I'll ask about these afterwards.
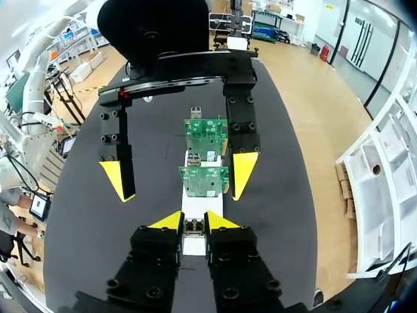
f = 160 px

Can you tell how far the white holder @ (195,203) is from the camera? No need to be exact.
~29cm
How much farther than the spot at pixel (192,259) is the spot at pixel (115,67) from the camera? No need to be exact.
~186cm
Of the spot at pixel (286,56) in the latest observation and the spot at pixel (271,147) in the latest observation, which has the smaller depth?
the spot at pixel (271,147) in the latest observation
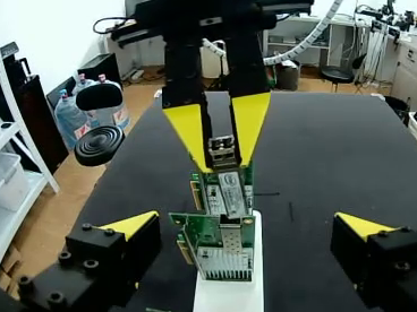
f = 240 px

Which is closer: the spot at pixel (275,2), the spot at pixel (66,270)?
the spot at pixel (66,270)
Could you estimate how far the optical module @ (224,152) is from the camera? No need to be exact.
~12cm
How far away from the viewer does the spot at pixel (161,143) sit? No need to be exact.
~50cm
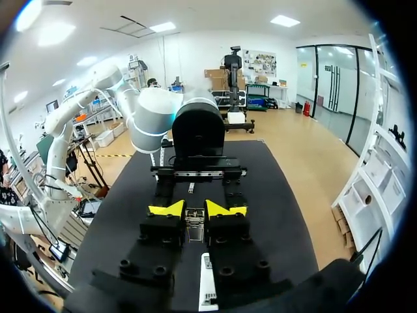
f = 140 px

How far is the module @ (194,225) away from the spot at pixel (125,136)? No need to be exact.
~313cm
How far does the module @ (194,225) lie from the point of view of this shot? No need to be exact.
~10cm
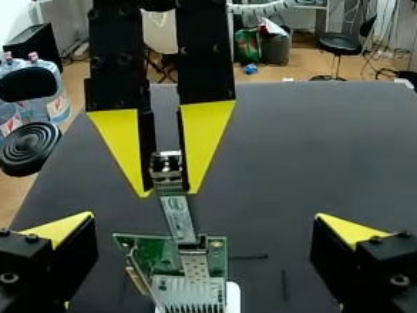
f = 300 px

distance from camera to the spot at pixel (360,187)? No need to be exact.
~36cm
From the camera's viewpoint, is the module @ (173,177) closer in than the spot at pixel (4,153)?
yes
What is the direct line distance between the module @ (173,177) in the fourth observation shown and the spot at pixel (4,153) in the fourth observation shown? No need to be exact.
~124cm
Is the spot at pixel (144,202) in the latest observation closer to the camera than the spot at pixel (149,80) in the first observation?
no
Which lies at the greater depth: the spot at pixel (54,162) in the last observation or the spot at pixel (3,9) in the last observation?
the spot at pixel (3,9) in the last observation
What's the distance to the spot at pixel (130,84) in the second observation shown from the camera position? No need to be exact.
~287cm
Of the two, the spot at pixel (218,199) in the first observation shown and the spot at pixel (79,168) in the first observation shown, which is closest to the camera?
the spot at pixel (218,199) in the first observation shown
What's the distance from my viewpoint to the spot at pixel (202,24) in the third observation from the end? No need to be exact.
~14cm
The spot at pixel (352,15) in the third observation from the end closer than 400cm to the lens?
yes
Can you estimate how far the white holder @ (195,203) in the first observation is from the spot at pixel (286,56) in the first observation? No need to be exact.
~321cm
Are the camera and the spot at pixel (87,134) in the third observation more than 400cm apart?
no
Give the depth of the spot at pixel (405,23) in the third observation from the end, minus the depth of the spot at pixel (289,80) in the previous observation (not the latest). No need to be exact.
-196cm
